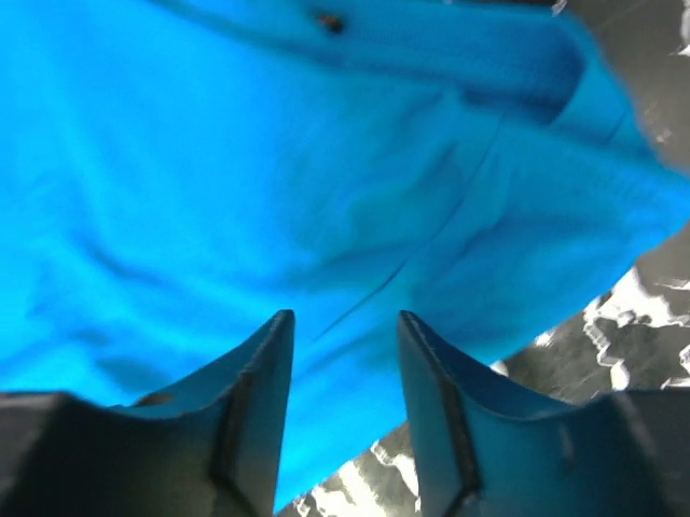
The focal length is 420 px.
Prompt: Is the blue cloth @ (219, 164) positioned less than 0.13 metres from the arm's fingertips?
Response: Yep.

